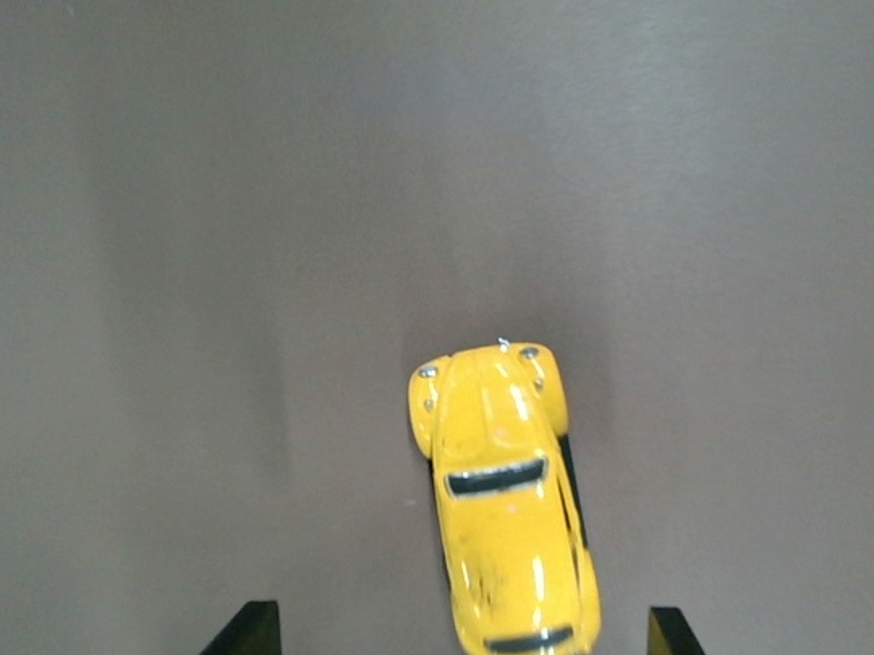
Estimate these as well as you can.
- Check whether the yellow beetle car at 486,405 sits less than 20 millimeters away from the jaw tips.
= No
